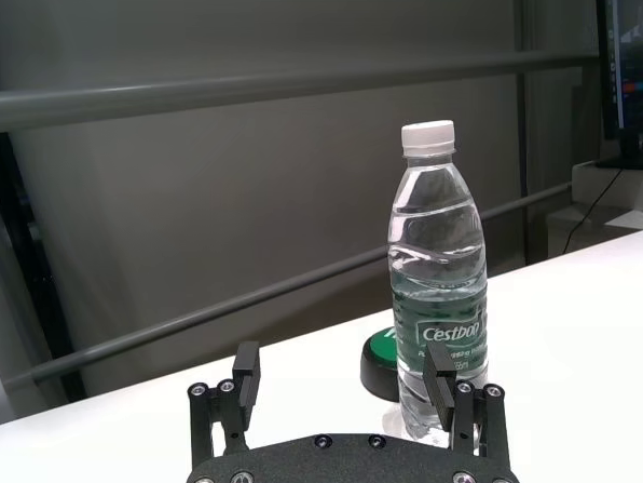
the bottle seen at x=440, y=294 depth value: 10.3 in
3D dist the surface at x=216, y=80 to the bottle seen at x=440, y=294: 19.7 in
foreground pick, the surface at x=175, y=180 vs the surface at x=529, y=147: the surface at x=175, y=180
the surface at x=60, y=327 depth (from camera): 29.9 in
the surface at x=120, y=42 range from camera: 28.3 in
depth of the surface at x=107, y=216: 29.8 in
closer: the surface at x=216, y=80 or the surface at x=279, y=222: the surface at x=216, y=80
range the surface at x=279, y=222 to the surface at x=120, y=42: 17.5 in
